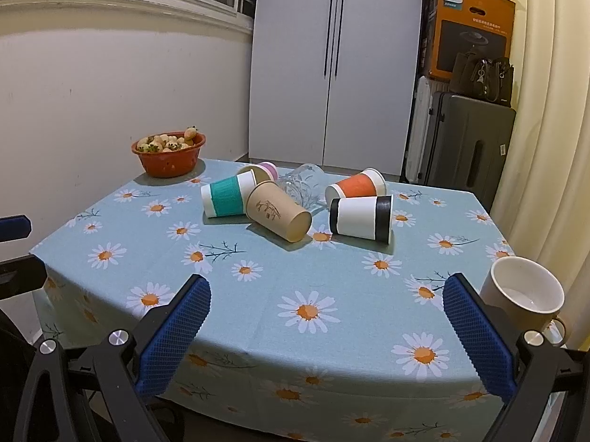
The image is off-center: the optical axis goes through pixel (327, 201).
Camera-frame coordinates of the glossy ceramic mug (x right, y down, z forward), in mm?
(247, 111, 296)
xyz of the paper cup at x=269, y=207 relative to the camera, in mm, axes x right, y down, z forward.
(-79, 13, 412)
